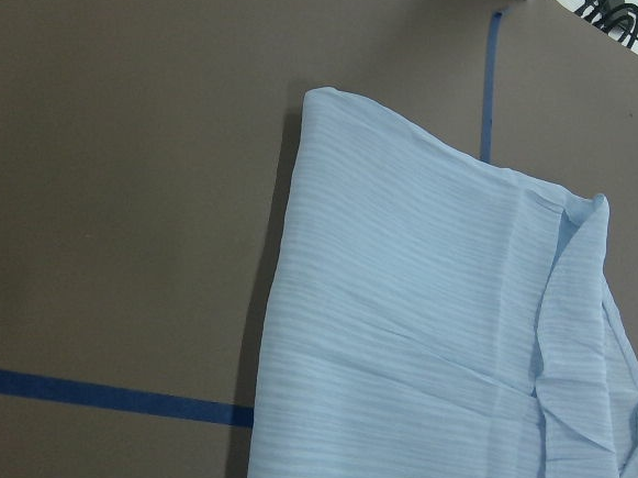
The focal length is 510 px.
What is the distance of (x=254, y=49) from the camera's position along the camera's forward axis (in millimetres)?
315

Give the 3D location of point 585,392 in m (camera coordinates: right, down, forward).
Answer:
(0.197, 0.114, 0.382)

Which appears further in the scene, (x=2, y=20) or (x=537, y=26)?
(x=537, y=26)

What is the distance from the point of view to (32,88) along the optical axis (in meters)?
0.249

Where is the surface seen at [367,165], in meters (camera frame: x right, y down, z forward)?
(0.031, -0.047, 0.329)

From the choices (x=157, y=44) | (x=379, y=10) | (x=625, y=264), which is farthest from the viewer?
(x=625, y=264)

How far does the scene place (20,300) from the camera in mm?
228

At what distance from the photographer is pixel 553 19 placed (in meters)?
0.470

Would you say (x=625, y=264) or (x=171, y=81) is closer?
(x=171, y=81)

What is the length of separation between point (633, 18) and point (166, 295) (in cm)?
60.4

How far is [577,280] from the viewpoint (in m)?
0.406

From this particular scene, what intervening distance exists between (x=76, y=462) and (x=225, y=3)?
264 mm

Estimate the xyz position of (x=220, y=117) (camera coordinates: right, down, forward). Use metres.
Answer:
(-0.057, -0.071, 0.294)

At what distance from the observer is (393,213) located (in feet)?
1.100

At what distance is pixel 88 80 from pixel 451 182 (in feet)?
0.794

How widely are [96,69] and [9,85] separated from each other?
4.2 centimetres

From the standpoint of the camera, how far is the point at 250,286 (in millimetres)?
282

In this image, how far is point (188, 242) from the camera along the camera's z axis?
270 mm

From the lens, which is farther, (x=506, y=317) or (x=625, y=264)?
(x=625, y=264)

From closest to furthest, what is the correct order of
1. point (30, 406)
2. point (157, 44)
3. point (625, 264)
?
point (30, 406) < point (157, 44) < point (625, 264)

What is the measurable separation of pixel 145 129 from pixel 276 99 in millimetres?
84

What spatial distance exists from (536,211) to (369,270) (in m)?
0.165

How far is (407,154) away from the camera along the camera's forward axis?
1.140ft
